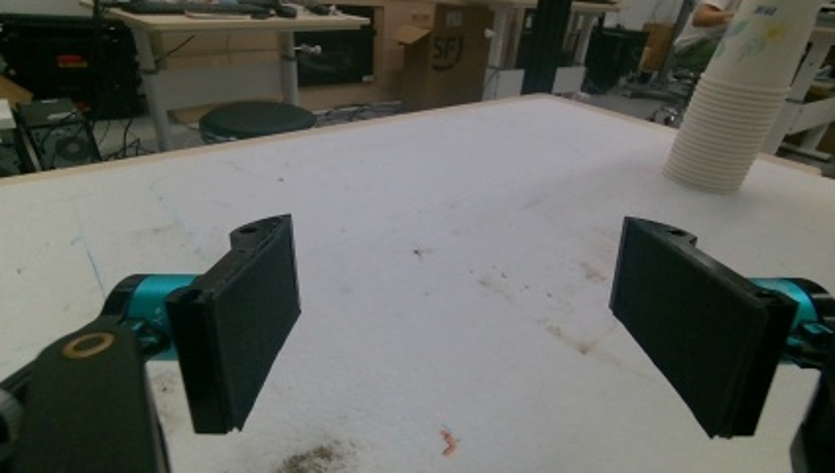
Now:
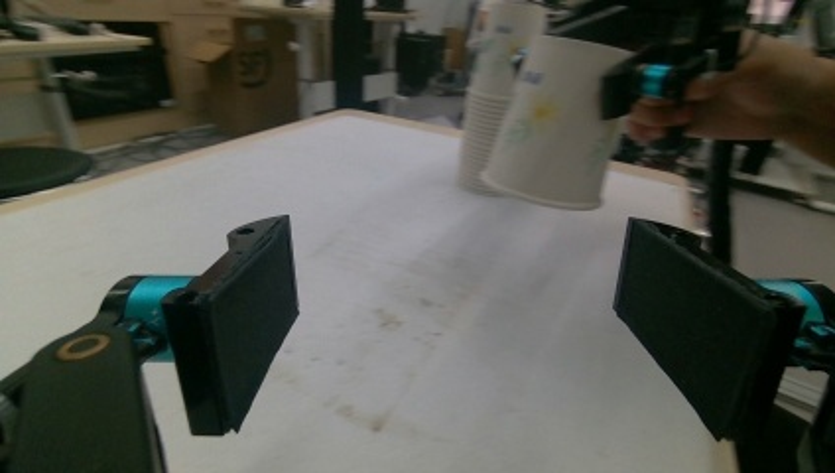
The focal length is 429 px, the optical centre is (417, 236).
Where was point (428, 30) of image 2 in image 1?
[628, 25]
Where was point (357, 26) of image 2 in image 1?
[560, 14]
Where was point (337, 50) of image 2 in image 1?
[535, 38]
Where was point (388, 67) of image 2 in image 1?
[579, 62]
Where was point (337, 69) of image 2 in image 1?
[526, 59]
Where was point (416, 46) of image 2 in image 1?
[612, 41]
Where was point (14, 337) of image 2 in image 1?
[308, 220]
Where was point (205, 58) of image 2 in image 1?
[407, 40]
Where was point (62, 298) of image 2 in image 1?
[333, 201]
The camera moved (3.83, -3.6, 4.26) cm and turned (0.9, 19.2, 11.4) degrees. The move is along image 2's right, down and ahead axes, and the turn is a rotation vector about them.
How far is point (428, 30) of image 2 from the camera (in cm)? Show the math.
Same point in image 1: (628, 25)
Lens distortion: small
Corrected for the turn = (628, 25) rotated by (-0.9, -19.2, -11.4) degrees = (430, 30)
Parallax in x = 430 - 428 = 2 px, too small to triangulate
Depth ≈ 383.6 cm
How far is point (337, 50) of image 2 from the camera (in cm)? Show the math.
Same point in image 1: (535, 38)
Lens distortion: small
Corrected for the turn = (535, 38) rotated by (-0.9, -19.2, -11.4) degrees = (350, 45)
Parallax in x = 350 - 337 = 13 px
Pixels from centre = 350 - 417 = -67 px
Depth = (focal length * move right - pixels from centre * move ahead) / parallax = (429 * 3.83 - (-67) * 4.26) / 13 = (1643.07 - (-285.42)) / 13 = 1928.49 / 13 = 148.3 cm
